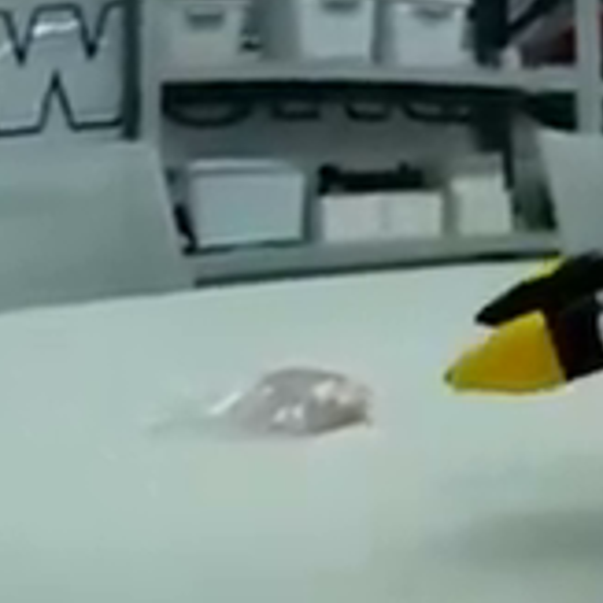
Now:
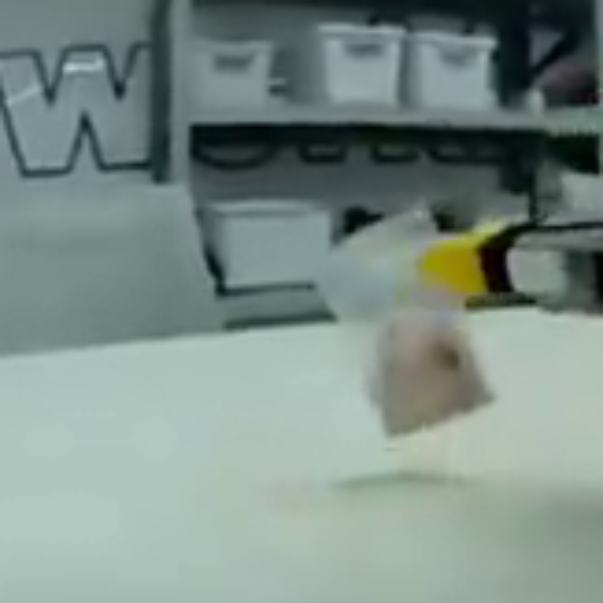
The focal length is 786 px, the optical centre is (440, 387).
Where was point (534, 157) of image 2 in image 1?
[509, 114]
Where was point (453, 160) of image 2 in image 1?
[427, 118]
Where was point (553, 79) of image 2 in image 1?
[530, 37]
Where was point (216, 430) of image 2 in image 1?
[176, 388]
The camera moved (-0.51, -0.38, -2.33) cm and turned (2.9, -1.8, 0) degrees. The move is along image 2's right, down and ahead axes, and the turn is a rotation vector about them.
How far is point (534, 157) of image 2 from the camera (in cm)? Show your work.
Match in image 1: (509, 114)
Lens distortion: too large to triangulate
Depth ≈ 357.3 cm
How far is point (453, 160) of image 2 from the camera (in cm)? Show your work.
Match in image 1: (427, 118)
Lens distortion: too large to triangulate
Depth ≈ 355.9 cm
